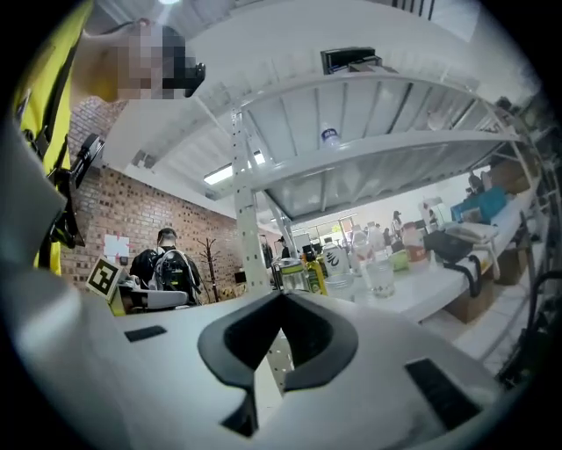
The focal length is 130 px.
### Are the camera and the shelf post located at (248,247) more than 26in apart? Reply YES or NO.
NO

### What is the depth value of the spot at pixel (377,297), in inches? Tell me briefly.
Maybe 11.3in.

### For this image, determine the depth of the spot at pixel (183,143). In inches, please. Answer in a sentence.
It's 52.6in away.

